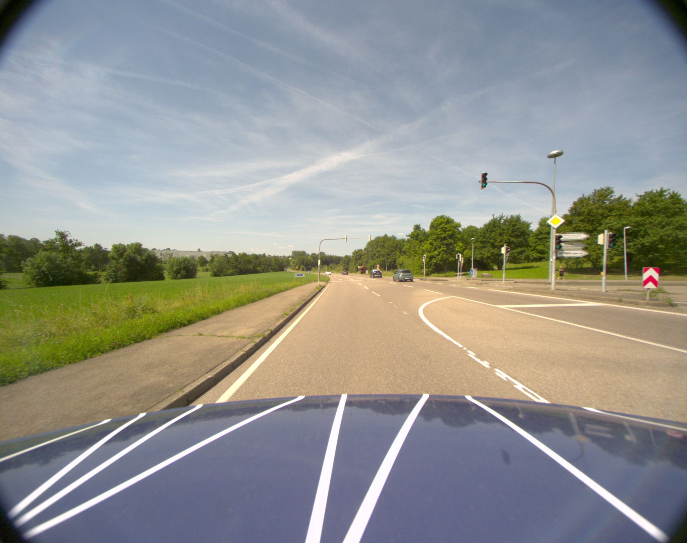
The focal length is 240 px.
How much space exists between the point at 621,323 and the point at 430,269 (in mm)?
46298

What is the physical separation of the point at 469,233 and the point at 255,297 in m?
60.8

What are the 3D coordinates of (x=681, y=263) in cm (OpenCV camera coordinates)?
(4055, -127, 2911)

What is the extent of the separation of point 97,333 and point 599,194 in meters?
54.6

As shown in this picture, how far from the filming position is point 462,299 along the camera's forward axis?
12.4 m

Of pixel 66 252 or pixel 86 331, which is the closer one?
pixel 86 331

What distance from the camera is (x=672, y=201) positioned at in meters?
30.7

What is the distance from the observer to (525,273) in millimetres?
39018

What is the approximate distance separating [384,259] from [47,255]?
83854 millimetres

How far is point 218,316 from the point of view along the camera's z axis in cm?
819

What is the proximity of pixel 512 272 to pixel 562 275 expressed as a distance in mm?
8678

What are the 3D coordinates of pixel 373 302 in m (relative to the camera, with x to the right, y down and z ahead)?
(1.46, 1.45, 12.22)

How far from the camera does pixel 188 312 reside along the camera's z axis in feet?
25.3

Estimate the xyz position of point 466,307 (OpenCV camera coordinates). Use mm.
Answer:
(4935, 1351, 9808)

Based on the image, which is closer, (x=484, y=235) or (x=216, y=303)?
(x=216, y=303)

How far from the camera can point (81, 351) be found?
13.9ft

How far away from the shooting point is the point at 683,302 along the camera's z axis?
10298mm

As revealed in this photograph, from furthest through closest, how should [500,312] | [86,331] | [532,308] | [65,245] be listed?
[65,245], [532,308], [500,312], [86,331]

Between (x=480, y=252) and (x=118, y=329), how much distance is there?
200ft

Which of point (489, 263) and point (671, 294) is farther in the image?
point (489, 263)

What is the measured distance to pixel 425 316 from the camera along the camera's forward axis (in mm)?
8384

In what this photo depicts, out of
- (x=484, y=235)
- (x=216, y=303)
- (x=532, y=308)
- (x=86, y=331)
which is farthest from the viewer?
(x=484, y=235)

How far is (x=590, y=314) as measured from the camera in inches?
309
